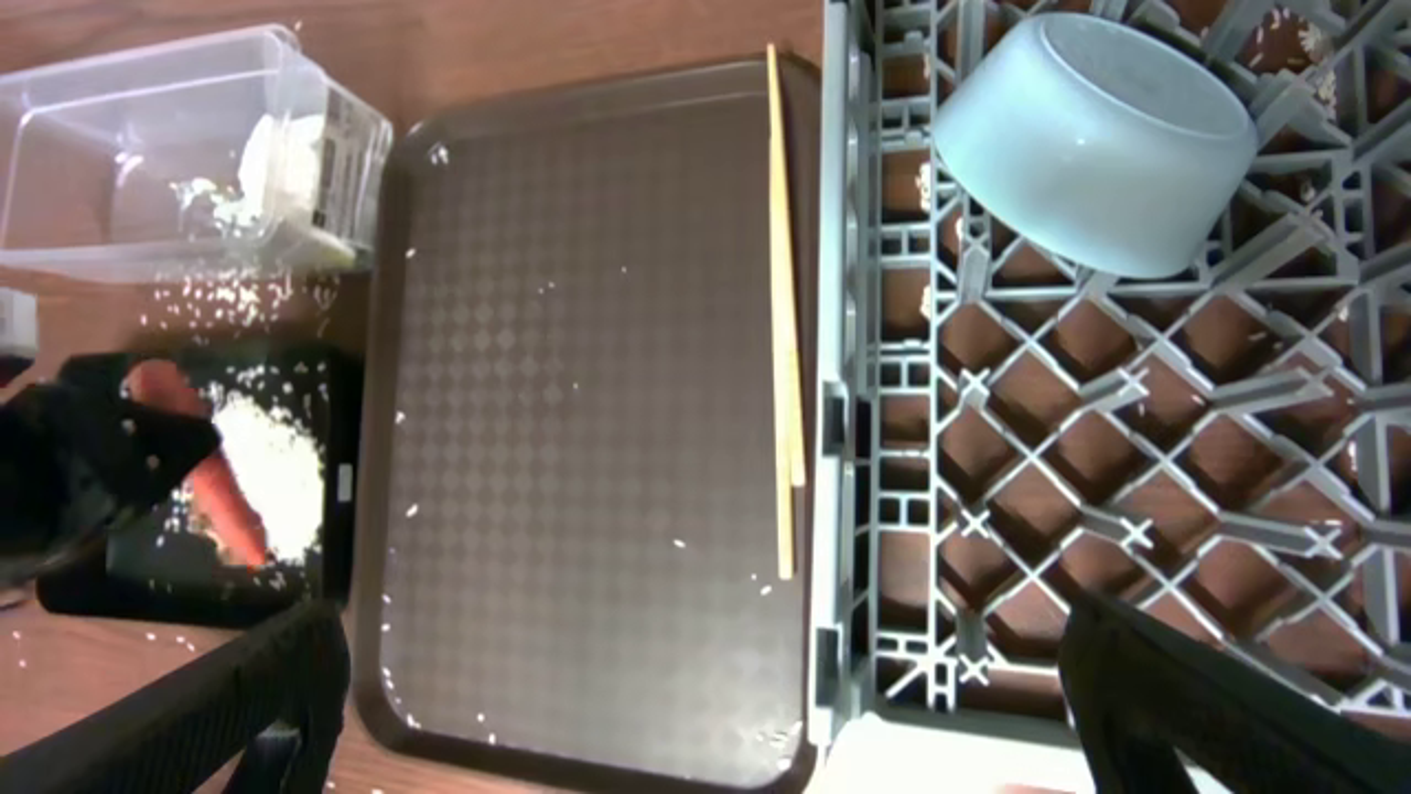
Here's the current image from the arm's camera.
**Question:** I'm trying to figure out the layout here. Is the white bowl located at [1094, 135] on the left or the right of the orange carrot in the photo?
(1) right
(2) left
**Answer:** 1

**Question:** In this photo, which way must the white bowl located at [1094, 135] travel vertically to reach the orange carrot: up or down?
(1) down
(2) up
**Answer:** 1

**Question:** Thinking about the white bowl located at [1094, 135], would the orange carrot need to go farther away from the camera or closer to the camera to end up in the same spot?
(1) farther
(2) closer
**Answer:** 2

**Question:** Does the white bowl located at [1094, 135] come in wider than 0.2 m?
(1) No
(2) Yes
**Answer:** 1

